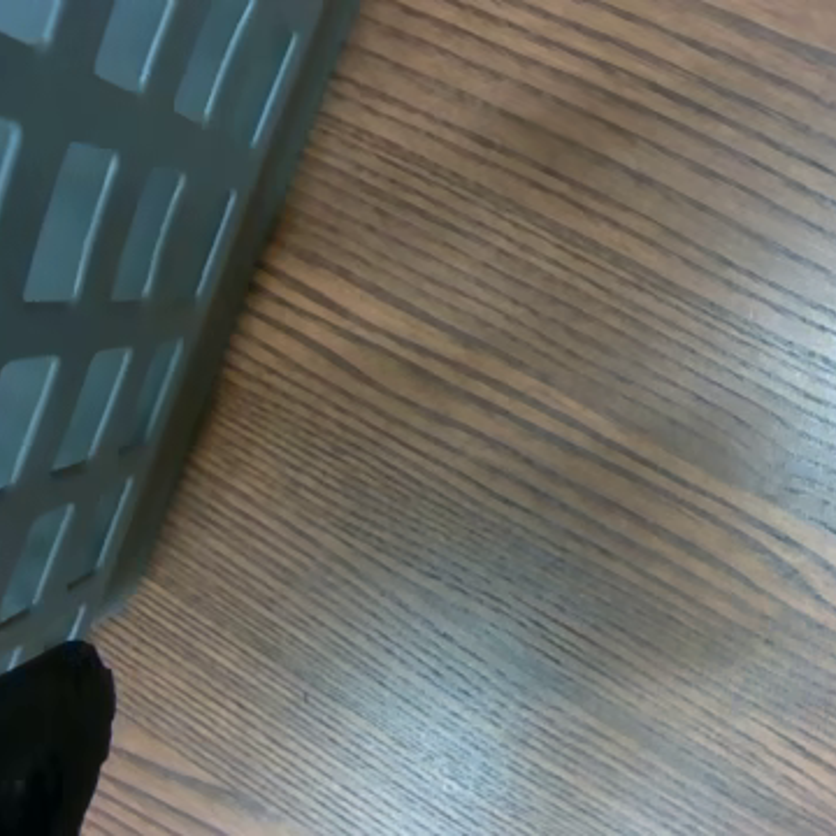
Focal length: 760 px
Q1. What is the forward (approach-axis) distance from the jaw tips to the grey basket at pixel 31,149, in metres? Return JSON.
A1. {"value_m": 0.042}

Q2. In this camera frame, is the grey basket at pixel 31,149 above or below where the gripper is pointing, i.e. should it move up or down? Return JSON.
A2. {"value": "up"}

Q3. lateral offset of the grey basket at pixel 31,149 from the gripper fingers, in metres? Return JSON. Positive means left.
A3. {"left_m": 0.067}

